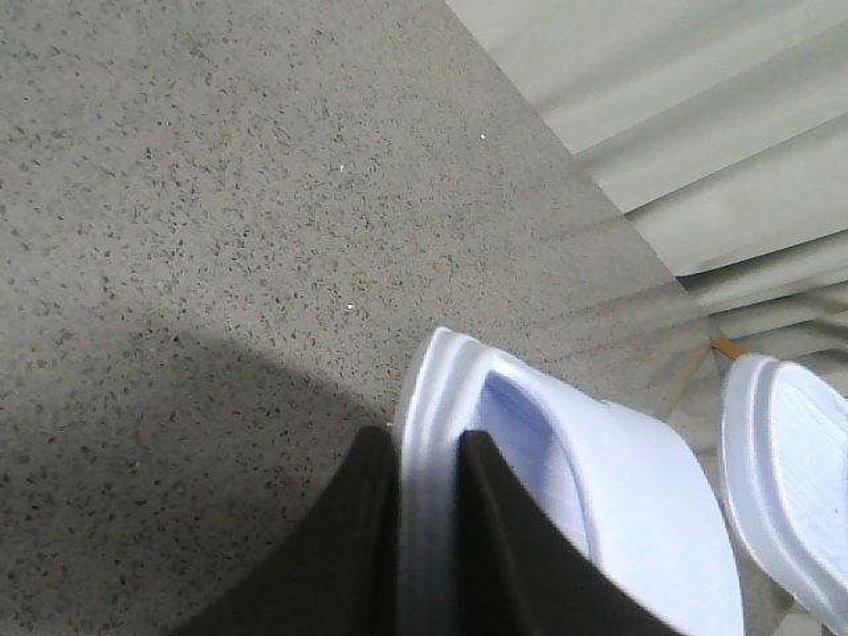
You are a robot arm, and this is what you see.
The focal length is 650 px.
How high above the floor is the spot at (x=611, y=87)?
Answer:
Around 6.7 centimeters.
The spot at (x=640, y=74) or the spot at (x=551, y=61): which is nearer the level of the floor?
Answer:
The spot at (x=551, y=61).
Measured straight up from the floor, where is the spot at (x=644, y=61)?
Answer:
Around 10.2 centimeters.
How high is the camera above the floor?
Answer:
Around 20.9 centimeters.
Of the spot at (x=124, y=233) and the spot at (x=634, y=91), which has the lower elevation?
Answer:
The spot at (x=124, y=233).
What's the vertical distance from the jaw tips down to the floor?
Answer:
Around 13.6 centimeters.
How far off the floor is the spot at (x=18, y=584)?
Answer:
Around 0.0 centimeters.
